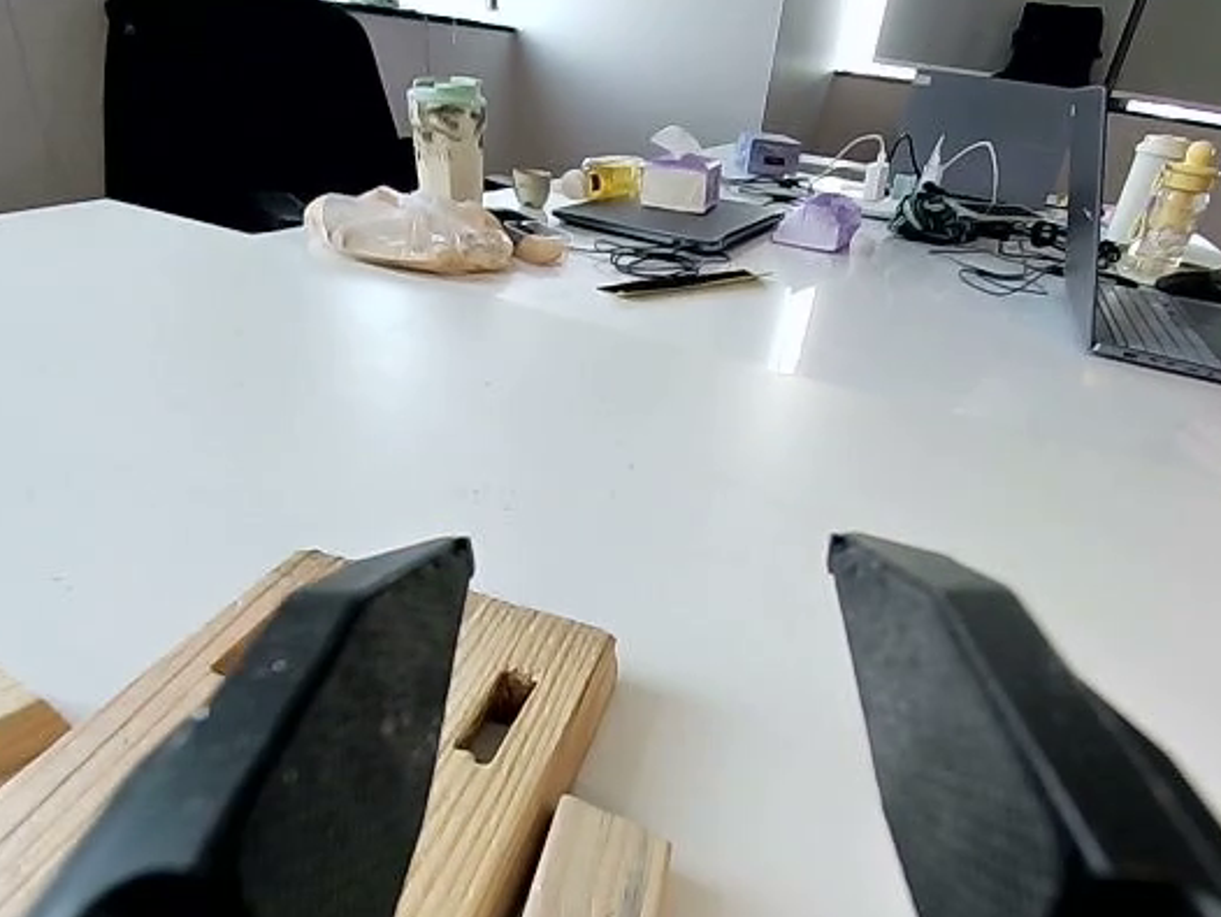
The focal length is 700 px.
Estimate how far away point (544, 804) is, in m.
0.184
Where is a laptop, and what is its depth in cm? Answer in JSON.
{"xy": [732, 221], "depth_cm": 84.5}
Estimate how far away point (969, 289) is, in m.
0.772
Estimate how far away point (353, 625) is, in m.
0.069
